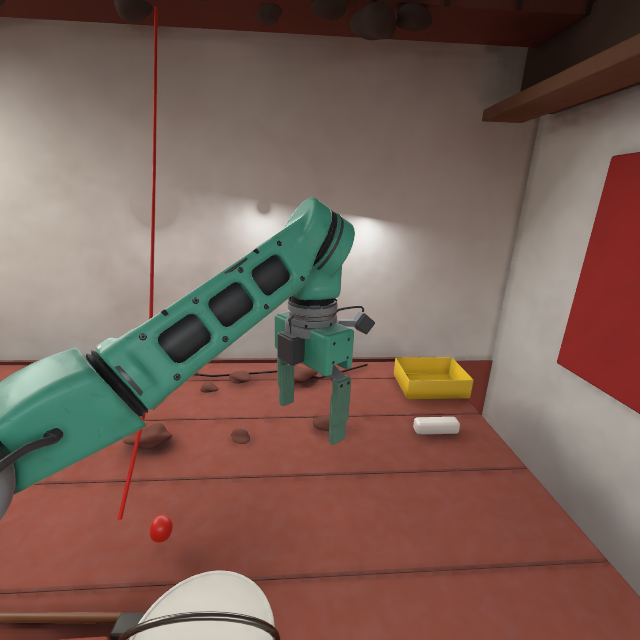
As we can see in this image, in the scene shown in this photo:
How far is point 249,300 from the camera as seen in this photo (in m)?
0.345

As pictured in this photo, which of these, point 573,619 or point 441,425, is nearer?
point 573,619

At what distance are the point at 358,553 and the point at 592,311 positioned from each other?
1.301 m

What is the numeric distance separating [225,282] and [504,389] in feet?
6.933

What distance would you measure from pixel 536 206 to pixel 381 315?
3.152 ft

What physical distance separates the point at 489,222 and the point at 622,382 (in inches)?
39.26

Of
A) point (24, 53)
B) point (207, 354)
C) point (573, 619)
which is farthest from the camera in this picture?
point (24, 53)

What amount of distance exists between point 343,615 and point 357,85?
6.397 feet

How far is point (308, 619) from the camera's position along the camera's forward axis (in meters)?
0.686

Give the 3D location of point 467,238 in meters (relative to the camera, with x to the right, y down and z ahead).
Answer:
(0.814, -0.450, 1.902)

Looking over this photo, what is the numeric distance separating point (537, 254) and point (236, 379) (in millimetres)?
1607

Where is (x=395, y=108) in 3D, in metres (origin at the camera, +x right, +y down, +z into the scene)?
(0.366, -1.026, 1.674)

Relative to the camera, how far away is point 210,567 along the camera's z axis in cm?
77.9

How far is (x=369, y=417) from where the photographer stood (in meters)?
1.340

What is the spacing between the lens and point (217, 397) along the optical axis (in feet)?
4.764

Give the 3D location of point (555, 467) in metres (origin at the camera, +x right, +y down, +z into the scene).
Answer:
(1.111, 0.696, 1.627)

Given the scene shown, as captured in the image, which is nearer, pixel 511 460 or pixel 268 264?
pixel 268 264

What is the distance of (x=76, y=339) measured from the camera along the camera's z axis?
1939 millimetres

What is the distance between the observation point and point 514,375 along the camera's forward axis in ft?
6.339

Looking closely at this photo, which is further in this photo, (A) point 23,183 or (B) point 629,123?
(A) point 23,183

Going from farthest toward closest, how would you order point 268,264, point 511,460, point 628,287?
point 628,287 > point 511,460 > point 268,264

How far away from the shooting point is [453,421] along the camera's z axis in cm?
124.3

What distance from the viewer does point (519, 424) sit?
1.889 m
